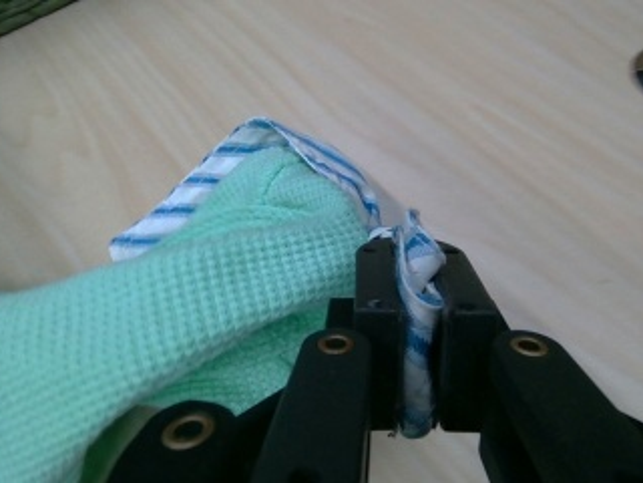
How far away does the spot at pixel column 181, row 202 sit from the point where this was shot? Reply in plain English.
From where the picture was taken, the spot at pixel column 181, row 202 is about 7.7 in away.
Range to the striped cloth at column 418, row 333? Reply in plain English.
From the lens, the striped cloth at column 418, row 333 is about 3.3 in away.
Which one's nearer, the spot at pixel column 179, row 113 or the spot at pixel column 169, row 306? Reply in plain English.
Depth-wise, of the spot at pixel column 179, row 113 and the spot at pixel column 169, row 306, the nearer is the spot at pixel column 169, row 306.
